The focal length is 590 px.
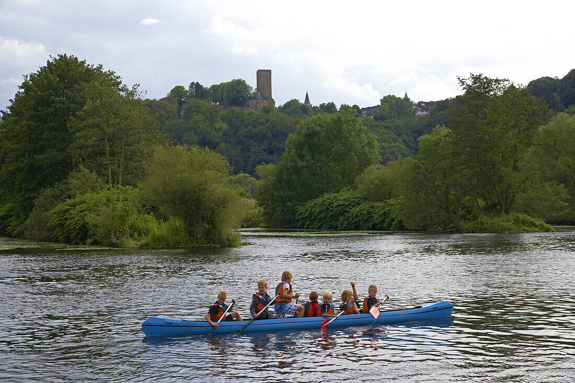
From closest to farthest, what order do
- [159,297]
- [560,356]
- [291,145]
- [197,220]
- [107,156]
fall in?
[560,356], [159,297], [197,220], [107,156], [291,145]

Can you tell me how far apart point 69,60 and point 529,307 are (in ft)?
146

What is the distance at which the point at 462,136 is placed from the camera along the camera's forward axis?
165ft

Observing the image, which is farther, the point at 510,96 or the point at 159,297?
the point at 510,96

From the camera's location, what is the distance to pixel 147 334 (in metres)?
11.7

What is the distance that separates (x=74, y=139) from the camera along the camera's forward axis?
46.4 meters

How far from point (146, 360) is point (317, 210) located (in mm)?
56291

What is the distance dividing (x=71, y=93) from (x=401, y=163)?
3353cm

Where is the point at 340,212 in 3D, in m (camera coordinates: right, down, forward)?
(5.76, 2.27, 64.06)

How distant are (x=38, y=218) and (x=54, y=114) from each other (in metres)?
9.71

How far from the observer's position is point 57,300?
1631cm

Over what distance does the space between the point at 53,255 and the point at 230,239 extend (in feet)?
34.3

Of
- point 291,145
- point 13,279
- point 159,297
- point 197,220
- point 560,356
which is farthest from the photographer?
point 291,145

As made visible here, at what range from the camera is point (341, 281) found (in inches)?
770

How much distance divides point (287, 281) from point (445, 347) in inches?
147

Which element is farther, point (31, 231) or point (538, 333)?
point (31, 231)

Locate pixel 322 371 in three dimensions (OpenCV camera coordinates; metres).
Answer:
(0.56, 2.86, 9.37)

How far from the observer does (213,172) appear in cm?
3334

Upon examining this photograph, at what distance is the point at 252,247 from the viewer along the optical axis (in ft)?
117

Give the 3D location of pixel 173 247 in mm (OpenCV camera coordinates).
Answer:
(-6705, 3329, 34781)

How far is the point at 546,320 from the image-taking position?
12.8 metres

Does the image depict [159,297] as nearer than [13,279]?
Yes

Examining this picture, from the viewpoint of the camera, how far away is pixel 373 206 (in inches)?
2383
